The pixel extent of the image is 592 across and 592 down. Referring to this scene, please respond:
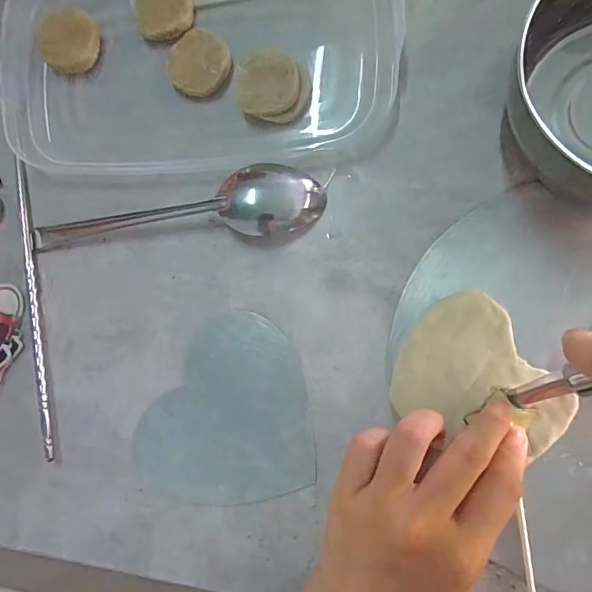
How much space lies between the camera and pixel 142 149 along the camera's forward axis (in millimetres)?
276

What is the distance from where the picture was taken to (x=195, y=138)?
272 mm

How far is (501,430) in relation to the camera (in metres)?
0.200

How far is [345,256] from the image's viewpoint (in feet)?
0.813

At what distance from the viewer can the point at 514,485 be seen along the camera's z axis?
0.611ft

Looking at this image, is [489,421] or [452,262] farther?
[452,262]

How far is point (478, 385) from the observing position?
22.5 centimetres

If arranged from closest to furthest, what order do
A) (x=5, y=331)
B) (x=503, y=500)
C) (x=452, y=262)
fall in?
(x=503, y=500) < (x=452, y=262) < (x=5, y=331)

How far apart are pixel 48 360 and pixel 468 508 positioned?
0.786 ft

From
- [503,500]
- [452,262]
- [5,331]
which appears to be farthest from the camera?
[5,331]

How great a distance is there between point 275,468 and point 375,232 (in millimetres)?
141

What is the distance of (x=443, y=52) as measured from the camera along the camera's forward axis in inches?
10.15

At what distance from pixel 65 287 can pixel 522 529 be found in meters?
0.286

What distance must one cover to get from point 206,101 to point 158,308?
12.8cm

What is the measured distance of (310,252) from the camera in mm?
251

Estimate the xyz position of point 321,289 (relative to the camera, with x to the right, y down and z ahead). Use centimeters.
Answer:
(1.4, -0.3, 24.7)

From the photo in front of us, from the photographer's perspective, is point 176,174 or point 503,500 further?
point 176,174

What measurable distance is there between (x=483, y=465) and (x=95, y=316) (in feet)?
0.736

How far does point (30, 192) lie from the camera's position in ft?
0.912

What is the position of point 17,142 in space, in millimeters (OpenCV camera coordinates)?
(-171, -94, 274)

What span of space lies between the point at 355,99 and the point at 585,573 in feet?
0.903

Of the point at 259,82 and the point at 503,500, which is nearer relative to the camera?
the point at 503,500

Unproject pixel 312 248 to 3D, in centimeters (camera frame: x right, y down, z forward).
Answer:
(0.9, -2.6, 25.1)
